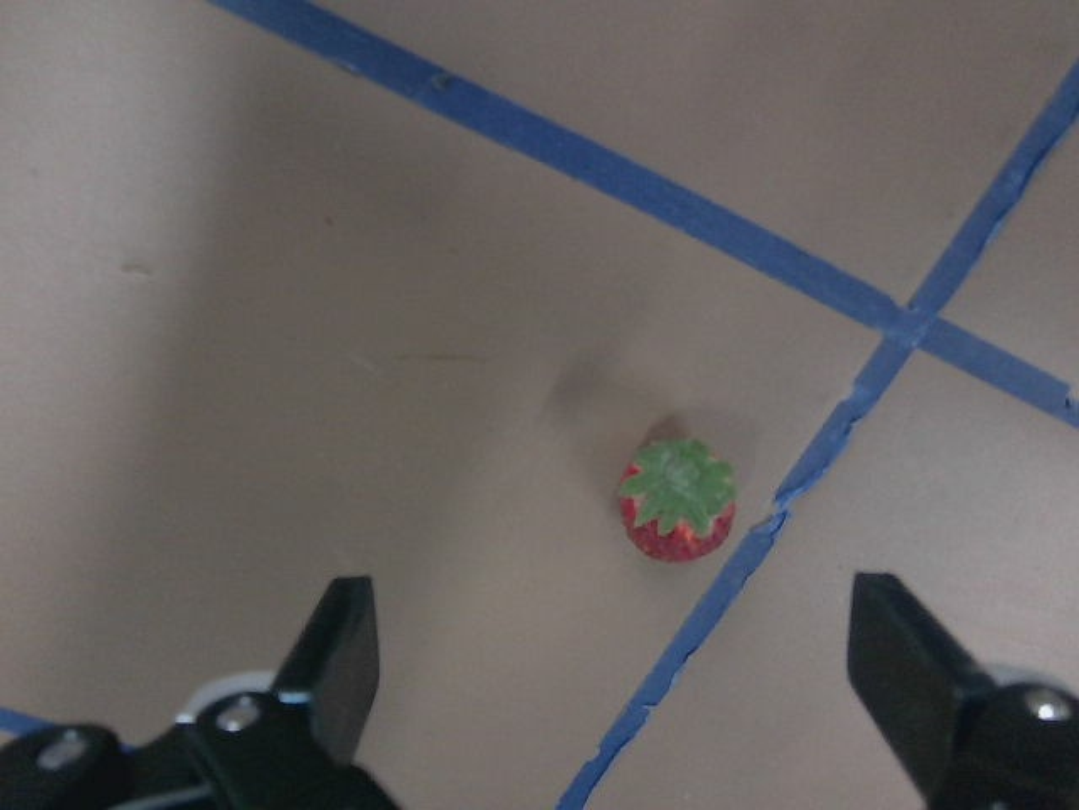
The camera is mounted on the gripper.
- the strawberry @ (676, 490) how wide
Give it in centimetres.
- My estimate is 2.9 cm.
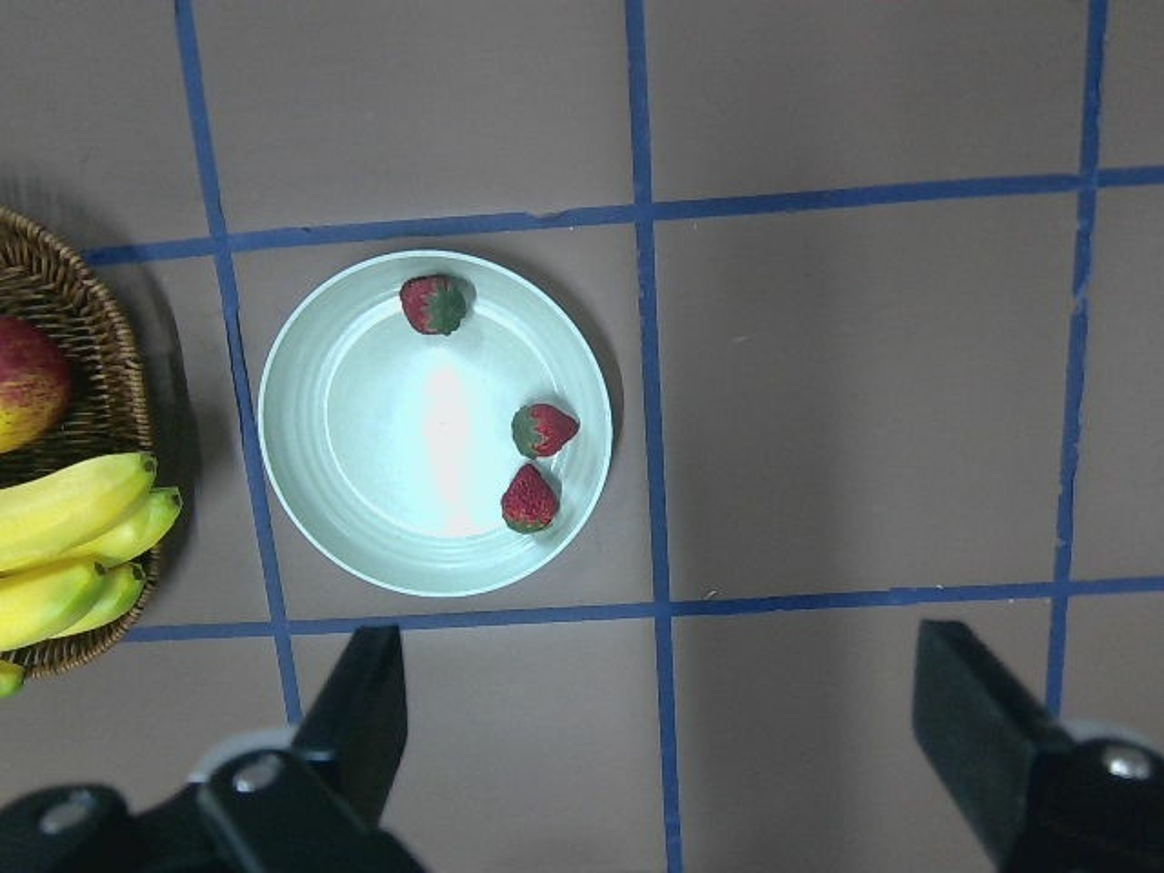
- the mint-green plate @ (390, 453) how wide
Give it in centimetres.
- My estimate is 19.7 cm.
